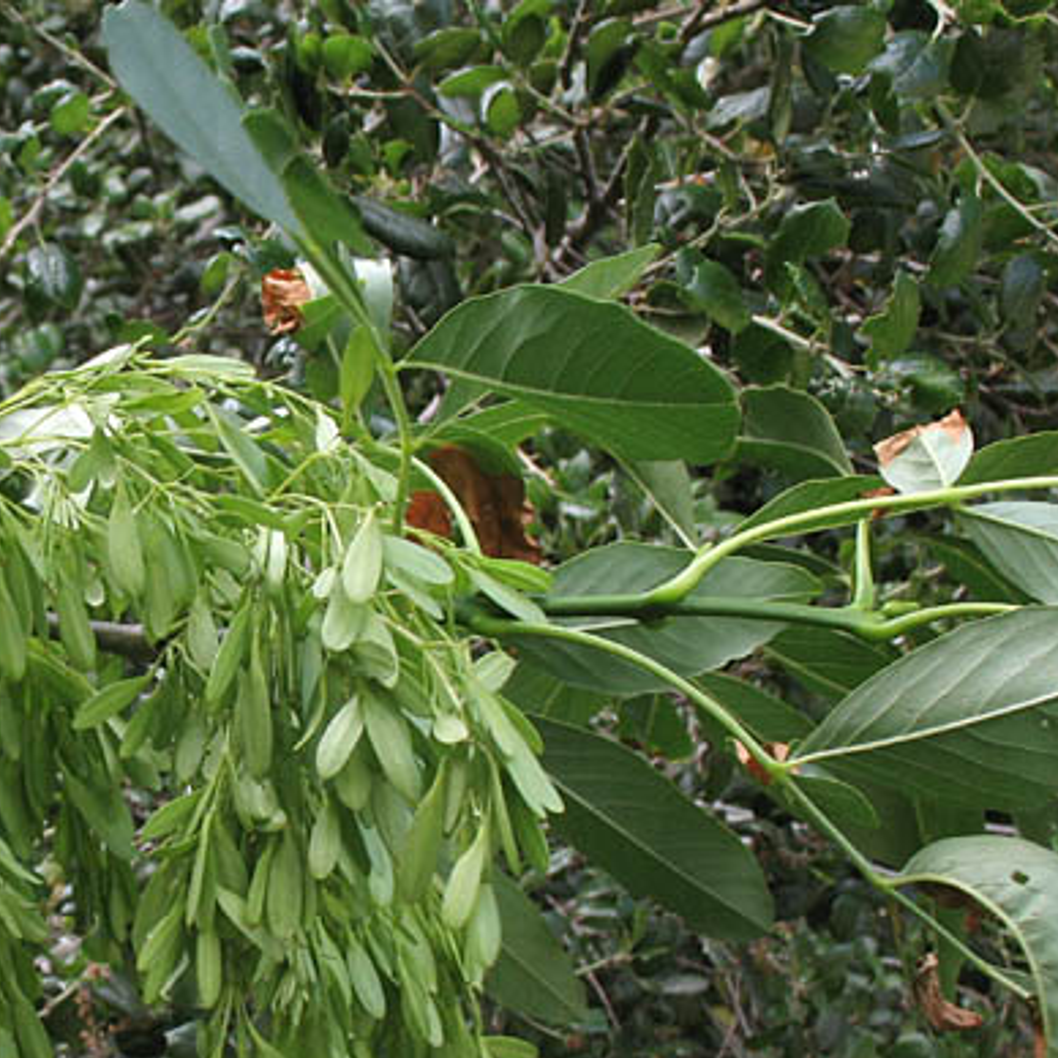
Input: What's the distance from my viewpoint to point 958,683?
Output: About 54.6 cm from the camera.
Input: I want to know how far the leaf midrib near 644,846 is from the camera.
Output: The leaf midrib near 644,846 sits about 61.0 cm away.
Input: is the camera less than 100 cm away from the hanging seed cluster near 28,740
Output: yes
Input: In three-dimensional space, how far apart are the leaf midrib near 644,846 and the thin stem near 773,614?
Output: Best guess: 7.8 cm.
Input: Camera distance of point 1051,674?
Output: 53.6 cm, roughly.
